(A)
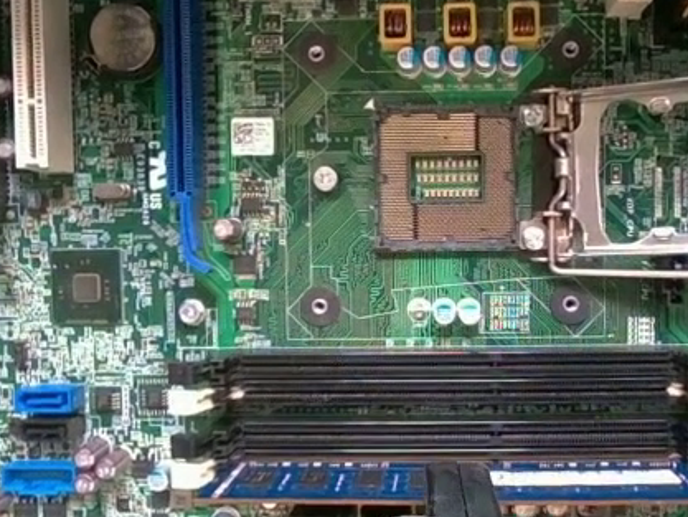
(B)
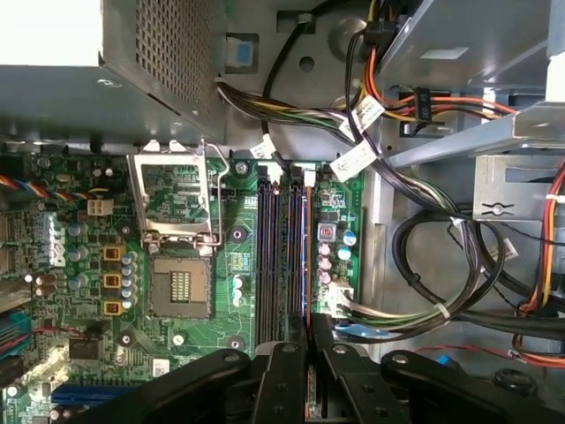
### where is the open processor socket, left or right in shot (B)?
left

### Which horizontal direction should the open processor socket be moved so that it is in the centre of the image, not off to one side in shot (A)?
left

